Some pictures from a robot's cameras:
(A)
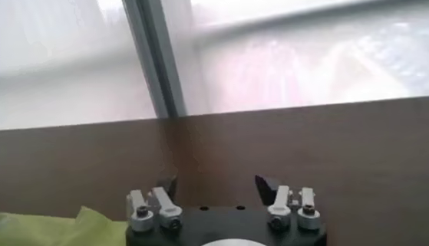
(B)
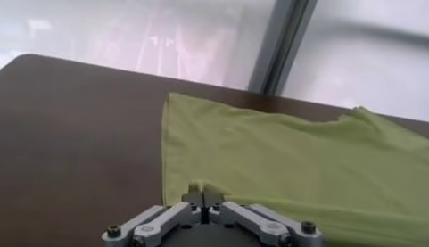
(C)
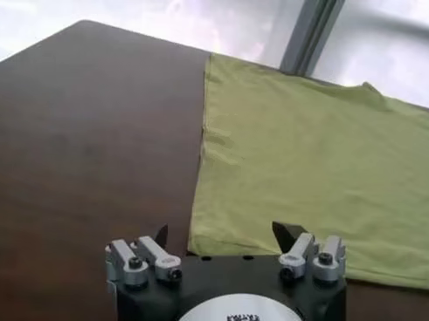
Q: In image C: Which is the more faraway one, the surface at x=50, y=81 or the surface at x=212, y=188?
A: The surface at x=50, y=81 is the farther one.
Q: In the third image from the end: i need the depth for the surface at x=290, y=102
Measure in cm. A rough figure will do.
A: 70cm or so.
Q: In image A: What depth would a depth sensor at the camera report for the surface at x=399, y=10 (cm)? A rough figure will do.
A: About 57cm.
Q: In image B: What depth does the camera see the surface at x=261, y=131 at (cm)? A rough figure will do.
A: 53cm, roughly.
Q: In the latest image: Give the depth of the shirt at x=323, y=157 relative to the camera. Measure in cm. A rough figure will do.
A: The shirt at x=323, y=157 sits about 44cm away.
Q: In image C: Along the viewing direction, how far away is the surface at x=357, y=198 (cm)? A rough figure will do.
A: The depth is 38cm.
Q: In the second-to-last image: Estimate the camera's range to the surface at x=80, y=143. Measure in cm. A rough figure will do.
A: Its depth is about 40cm.
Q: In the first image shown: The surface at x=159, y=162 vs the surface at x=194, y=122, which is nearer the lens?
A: That would be the surface at x=159, y=162.
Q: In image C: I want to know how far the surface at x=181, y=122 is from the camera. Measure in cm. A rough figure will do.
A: Its depth is about 43cm.
